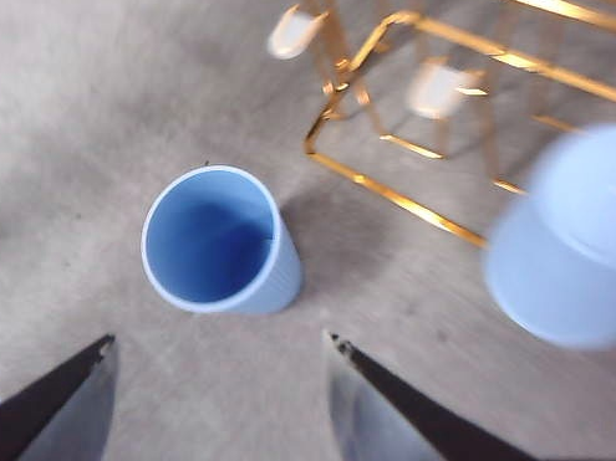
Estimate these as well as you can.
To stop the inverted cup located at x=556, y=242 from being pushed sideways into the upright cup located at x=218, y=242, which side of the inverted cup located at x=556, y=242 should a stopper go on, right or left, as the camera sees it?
Left
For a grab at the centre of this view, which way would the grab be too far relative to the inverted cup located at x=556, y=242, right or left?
Left
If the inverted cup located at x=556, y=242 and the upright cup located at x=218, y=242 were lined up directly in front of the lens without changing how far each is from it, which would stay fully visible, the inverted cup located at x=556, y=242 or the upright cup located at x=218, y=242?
The inverted cup
